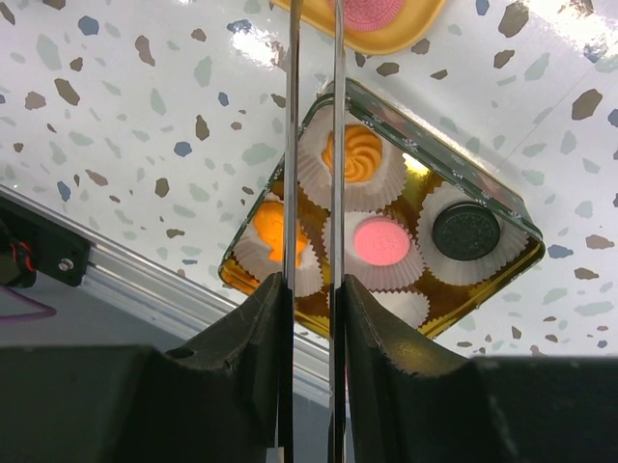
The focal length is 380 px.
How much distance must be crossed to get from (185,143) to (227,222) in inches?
2.94

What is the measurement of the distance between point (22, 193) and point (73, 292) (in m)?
0.124

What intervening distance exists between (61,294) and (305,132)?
1.180 feet

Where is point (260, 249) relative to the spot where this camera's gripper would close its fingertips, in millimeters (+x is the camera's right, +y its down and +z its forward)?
(-46, -8, 174)

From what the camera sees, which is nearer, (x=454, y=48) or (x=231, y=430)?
(x=231, y=430)

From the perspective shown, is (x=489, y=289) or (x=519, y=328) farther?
(x=519, y=328)

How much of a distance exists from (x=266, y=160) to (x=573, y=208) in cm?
22.8

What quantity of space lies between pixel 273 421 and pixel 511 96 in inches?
9.22

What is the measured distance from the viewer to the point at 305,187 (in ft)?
0.887

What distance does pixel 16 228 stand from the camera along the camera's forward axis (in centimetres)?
36.9

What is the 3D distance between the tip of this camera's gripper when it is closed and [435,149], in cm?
13.7

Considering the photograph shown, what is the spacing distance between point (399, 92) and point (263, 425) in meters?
0.223

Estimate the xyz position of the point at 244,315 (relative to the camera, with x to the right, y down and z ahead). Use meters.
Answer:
(-0.019, 0.021, 0.100)

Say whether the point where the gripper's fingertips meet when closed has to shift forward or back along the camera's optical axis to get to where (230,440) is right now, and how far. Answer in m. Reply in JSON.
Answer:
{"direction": "back", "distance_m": 0.087}

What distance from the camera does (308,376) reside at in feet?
1.433

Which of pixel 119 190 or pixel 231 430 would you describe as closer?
pixel 231 430

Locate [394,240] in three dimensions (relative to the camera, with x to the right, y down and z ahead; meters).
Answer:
(0.061, 0.003, 0.296)

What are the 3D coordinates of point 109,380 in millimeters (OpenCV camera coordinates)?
(-18, 12, 32)

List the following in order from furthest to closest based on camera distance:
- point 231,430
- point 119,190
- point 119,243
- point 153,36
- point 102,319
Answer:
point 102,319
point 119,243
point 119,190
point 153,36
point 231,430

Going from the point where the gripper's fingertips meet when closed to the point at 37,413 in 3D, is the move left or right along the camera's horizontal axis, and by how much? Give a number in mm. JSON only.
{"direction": "left", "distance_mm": 21}

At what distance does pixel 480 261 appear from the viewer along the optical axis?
0.935 feet

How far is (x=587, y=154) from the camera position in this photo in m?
0.248

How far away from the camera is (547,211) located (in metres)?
0.275

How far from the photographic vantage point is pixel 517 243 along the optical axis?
26.1cm

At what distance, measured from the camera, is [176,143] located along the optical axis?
298 millimetres

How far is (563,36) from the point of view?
214mm

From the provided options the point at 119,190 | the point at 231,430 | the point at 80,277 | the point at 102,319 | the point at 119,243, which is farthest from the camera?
the point at 102,319
